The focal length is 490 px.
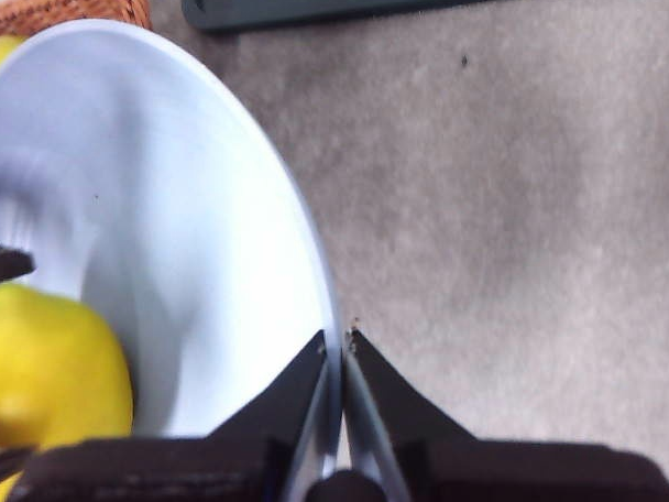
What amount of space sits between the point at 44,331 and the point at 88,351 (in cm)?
1.7

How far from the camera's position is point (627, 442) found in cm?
19.7

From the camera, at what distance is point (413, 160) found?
0.819ft

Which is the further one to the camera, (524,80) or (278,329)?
(524,80)

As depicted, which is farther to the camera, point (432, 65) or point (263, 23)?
point (263, 23)

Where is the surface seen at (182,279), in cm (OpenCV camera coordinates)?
(-5.6, 1.0, 18.3)

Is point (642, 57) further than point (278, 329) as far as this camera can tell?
Yes

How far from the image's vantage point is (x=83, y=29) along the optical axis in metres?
0.148

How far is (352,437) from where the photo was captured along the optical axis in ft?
0.375

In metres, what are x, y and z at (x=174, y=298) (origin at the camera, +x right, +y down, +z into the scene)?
(-0.060, 0.018, 0.188)

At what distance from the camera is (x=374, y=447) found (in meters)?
0.089

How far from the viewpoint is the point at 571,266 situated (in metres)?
0.210

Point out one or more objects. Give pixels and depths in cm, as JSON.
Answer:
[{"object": "grey worktop", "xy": [504, 205], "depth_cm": 22.6}]

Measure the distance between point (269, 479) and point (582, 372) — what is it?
18.4 centimetres

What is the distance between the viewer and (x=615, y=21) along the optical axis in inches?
8.08

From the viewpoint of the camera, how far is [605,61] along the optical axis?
20.7cm

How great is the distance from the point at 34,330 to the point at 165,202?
0.068 metres

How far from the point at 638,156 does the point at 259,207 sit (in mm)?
155
